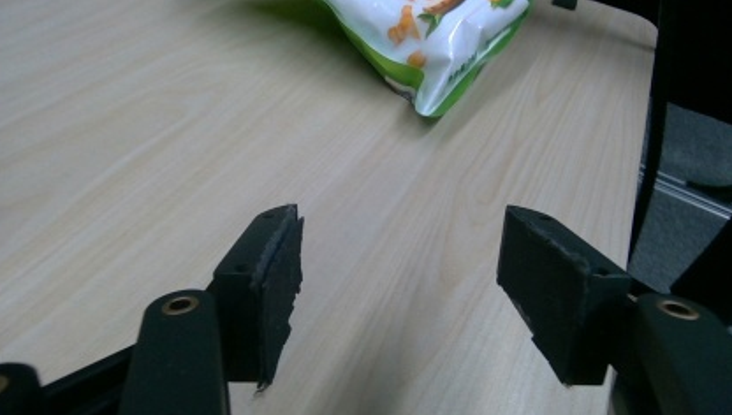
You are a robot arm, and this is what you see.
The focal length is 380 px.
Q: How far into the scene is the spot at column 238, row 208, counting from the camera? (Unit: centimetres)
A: 17.3
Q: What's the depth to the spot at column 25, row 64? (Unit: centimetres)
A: 21.8
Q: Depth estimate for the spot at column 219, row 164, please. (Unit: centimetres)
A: 18.7
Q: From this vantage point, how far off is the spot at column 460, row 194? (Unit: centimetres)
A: 19.1
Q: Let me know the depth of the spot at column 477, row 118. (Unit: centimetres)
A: 23.0
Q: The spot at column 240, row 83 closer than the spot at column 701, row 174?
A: Yes.
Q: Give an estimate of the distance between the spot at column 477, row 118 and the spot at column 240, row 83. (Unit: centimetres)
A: 14.3
